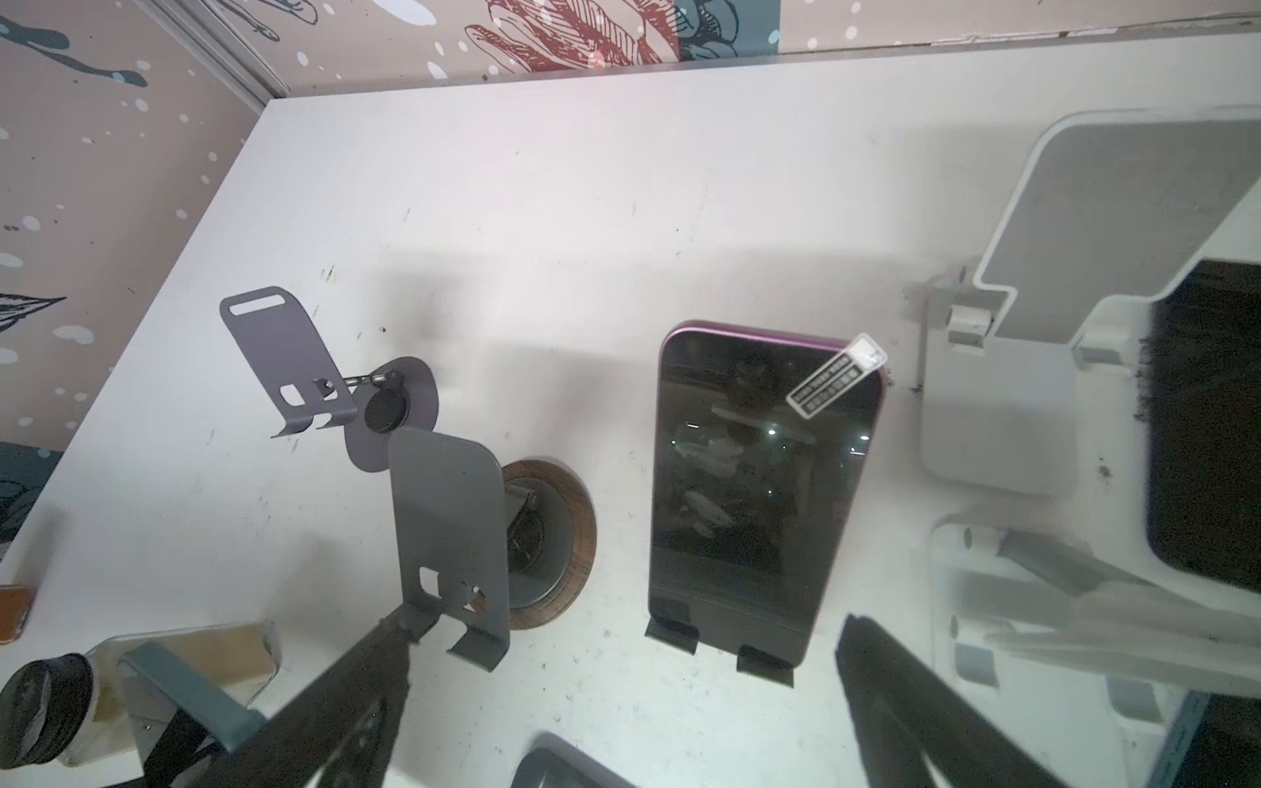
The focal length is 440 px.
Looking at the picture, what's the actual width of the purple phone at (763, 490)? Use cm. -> 7 centimetres.
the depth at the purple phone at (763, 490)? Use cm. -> 16 centimetres.
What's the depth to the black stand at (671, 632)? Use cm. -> 21 centimetres.
